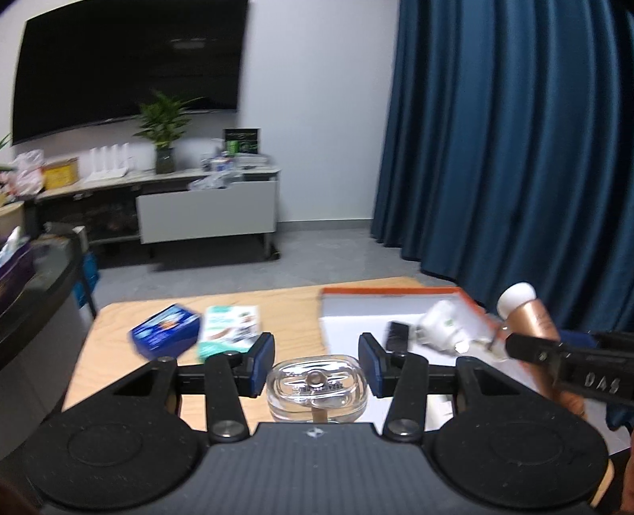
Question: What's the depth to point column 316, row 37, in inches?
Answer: roughly 50.6 inches

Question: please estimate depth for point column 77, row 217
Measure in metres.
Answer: roughly 0.980 metres

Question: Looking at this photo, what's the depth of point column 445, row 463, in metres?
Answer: roughly 0.043 metres

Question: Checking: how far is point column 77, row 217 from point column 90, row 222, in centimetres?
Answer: roughly 7.0 centimetres

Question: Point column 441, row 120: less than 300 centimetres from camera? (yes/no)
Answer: yes

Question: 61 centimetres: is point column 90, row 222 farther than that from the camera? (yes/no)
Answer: yes

